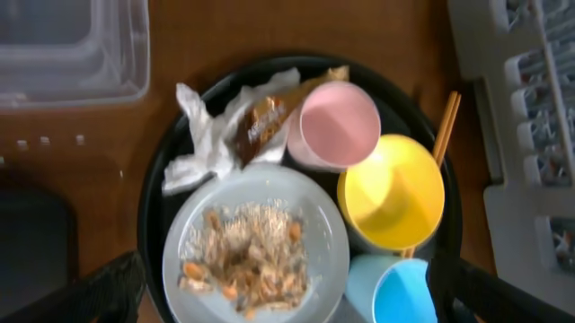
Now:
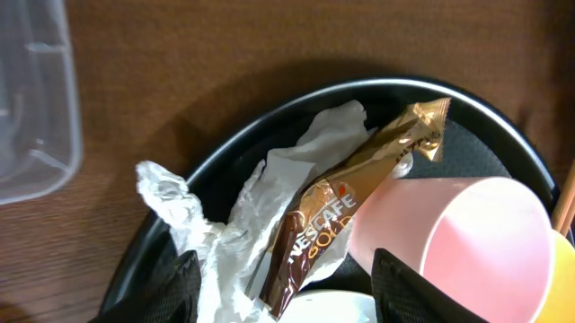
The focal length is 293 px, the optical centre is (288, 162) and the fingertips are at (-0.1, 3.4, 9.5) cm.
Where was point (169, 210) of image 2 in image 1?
[189, 106]
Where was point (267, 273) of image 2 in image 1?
[234, 135]
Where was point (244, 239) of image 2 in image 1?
[225, 121]
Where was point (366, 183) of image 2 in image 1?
[290, 99]
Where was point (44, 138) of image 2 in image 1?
[133, 75]
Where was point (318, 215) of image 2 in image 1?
[266, 115]
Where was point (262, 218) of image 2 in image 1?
[235, 112]
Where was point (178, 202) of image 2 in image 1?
[194, 102]
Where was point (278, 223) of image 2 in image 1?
[242, 112]
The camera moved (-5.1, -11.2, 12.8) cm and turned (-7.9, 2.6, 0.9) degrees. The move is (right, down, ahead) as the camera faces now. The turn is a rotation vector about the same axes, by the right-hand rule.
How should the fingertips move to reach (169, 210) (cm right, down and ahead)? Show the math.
Same point in image 1: (189, 106)
Lens distortion: small
Without the rotation = (189, 106) rotated by (7.9, -2.6, -0.9) degrees = (169, 63)
Disparity in y = 63 − 210 = -147 px
Pixels from centre = 63 − 162 = -99 px
Depth = (focal length × move down − pixels from centre × move ahead) / disparity = (293 × (-11.2) − (-99) × 12.8) / (-147) = (-3281.6 − (-1267.2)) / (-147) = -2014.4 / (-147) = 13.7 cm
Right of the camera = (x − centre x) × depth / focal length = (169 − 288) × 13.7 / 293 = -5.6 cm
Down from the camera = (y − centre y) × depth / focal length = (210 − 162) × 13.7 / 293 = 2.2 cm
From the fingertips = (right, down, depth) − fingertips = (-5.6, 2.2, 13.7) − (-0.1, 3.4, 9.5) = (-5.5, -1.2, 4.2) cm
Is that point where the fingertips would close? no
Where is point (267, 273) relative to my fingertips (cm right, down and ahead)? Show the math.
Same point in image 1: (234, 135)
Lens distortion: small
Without the rotation = (234, 135) rotated by (7.9, -2.6, -0.9) degrees = (218, 94)
Disparity in y = 94 − 273 = -179 px
Pixels from centre = 94 − 162 = -68 px
Depth = (focal length × move down − pixels from centre × move ahead) / disparity = (293 × (-11.2) − (-68) × 12.8) / (-179) = (-3281.6 − (-870.4)) / (-179) = -2411.2 / (-179) = 13.5 cm
Right of the camera = (x − centre x) × depth / focal length = (267 − 288) × 13.5 / 293 = -1.0 cm
Down from the camera = (y − centre y) × depth / focal length = (273 − 162) × 13.5 / 293 = 5.1 cm
From the fingertips = (right, down, depth) − fingertips = (-1.0, 5.1, 13.5) − (-0.1, 3.4, 9.5) = (-0.9, 1.7, 4.0) cm
Is that point where the fingertips would close? no
